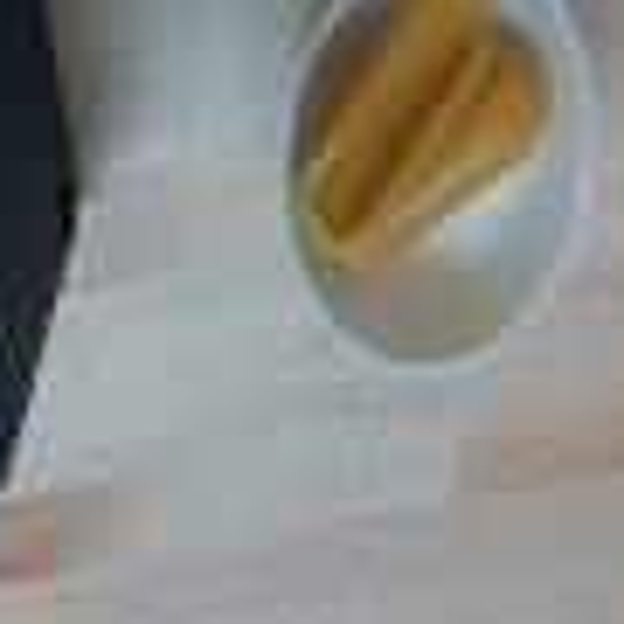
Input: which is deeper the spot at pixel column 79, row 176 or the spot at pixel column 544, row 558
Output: The spot at pixel column 544, row 558
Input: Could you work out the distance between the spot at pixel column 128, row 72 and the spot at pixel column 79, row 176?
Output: Approx. 3.8 centimetres
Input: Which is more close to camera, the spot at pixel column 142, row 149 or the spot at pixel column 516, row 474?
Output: The spot at pixel column 142, row 149
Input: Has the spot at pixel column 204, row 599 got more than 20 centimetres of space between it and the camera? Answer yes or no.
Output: Yes
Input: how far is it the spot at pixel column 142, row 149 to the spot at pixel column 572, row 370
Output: Approx. 19.5 centimetres
